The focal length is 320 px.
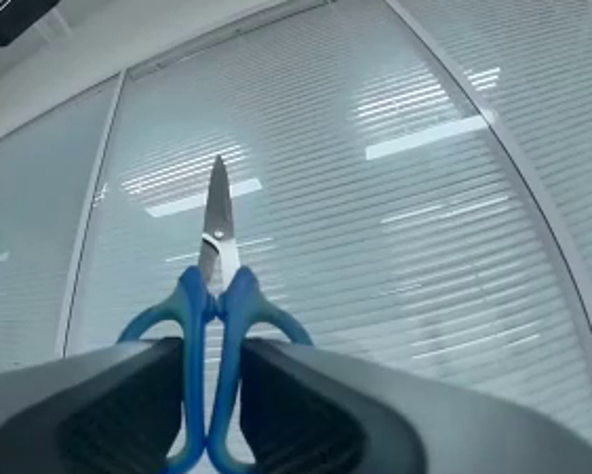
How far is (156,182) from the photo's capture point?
0.82 meters

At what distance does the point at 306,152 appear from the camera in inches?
29.86

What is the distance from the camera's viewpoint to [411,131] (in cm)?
71.8

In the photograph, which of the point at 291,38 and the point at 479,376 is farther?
the point at 291,38

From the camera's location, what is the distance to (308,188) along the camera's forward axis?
72.0 centimetres

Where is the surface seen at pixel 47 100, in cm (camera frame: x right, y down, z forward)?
(-118.0, -64.7, 112.6)

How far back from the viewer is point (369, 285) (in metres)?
0.61

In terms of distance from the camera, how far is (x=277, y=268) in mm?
662

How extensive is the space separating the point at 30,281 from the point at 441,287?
3.438 ft

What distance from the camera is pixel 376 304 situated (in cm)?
59.9

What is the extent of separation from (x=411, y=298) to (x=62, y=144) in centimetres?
125.3

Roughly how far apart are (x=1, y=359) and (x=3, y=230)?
497 millimetres

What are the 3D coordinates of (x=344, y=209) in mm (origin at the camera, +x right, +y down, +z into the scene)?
(103, -56, 682)

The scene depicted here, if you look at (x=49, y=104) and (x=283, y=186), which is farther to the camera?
(x=49, y=104)

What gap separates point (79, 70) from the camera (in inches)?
45.88

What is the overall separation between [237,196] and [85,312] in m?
0.49

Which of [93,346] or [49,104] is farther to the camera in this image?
[49,104]
